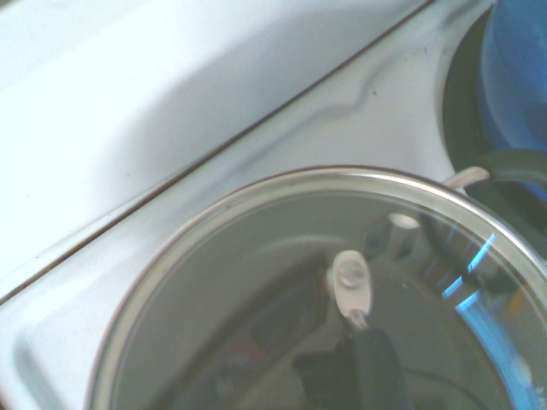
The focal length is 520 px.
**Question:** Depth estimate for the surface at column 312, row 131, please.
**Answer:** Maybe 306 millimeters.

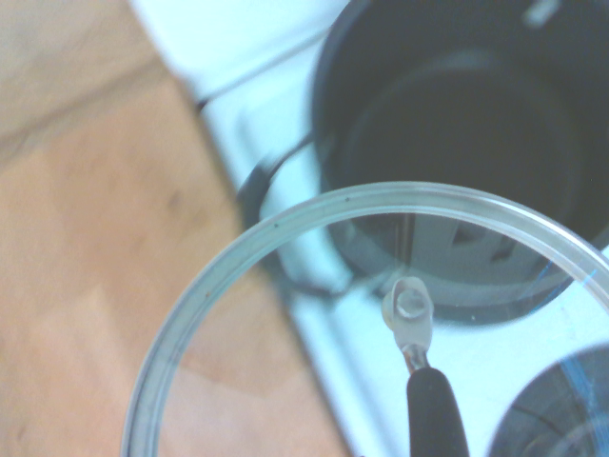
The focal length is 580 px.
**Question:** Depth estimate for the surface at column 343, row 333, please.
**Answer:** Maybe 373 millimeters.

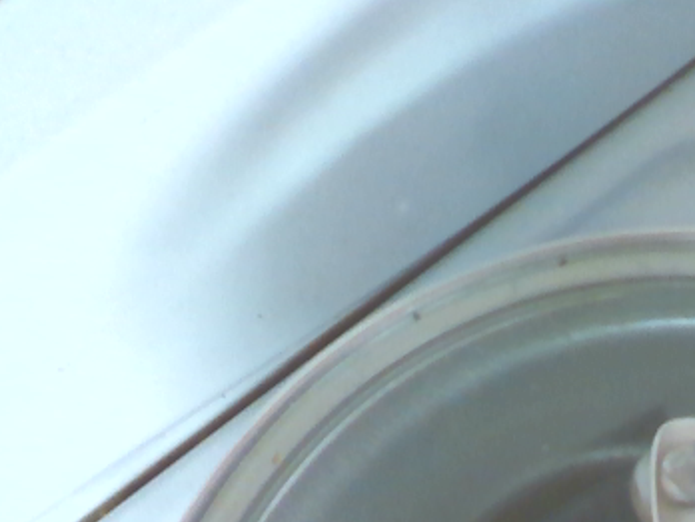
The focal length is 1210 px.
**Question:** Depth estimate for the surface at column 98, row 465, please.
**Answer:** Maybe 299 millimeters.

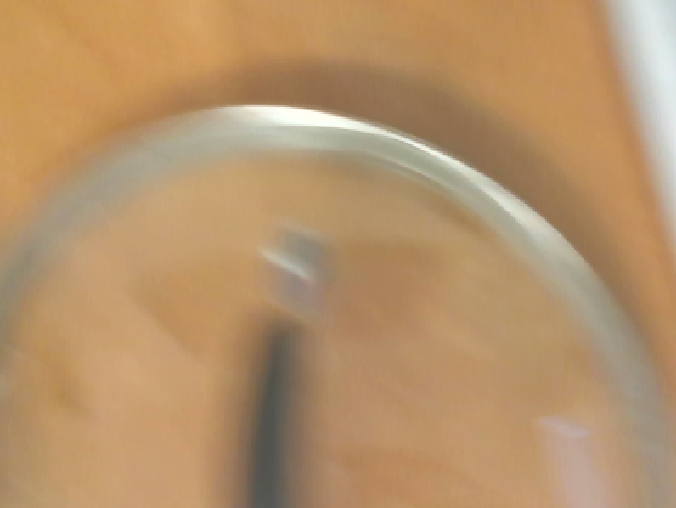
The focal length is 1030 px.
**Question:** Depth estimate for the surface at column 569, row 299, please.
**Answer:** Maybe 288 millimeters.

